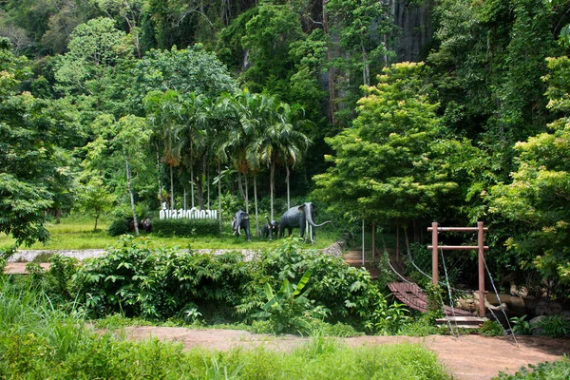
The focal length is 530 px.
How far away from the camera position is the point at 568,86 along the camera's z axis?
1105 cm

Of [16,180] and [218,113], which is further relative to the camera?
[218,113]

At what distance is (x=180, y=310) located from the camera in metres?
10.6

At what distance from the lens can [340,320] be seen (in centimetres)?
1063

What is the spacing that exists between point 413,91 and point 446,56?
435 cm

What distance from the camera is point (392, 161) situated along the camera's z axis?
16656mm

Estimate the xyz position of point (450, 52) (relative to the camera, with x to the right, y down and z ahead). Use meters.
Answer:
(7.07, -5.85, 22.56)

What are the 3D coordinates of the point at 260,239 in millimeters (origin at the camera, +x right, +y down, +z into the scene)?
(-1080, 2223, 23594)

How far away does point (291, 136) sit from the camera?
2452cm

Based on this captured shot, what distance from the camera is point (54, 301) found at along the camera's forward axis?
1022cm

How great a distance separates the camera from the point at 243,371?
17.9 feet

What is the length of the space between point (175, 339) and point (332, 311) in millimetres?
4081

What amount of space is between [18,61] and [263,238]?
12.8 m

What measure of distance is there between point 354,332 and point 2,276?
6.07 m

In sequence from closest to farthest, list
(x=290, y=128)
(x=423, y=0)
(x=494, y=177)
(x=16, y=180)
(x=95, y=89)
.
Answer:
(x=16, y=180)
(x=494, y=177)
(x=290, y=128)
(x=423, y=0)
(x=95, y=89)

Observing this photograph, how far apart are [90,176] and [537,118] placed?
22.5 metres

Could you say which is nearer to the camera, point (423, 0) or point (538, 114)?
point (538, 114)

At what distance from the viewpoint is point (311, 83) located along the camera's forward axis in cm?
3100

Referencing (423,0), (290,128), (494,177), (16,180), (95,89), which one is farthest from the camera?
(95,89)

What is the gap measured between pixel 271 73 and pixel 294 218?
48.4 ft

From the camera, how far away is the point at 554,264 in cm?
964

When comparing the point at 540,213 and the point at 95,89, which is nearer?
the point at 540,213

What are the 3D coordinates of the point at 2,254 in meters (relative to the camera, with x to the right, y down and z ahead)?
(-5.95, 1.35, 11.14)
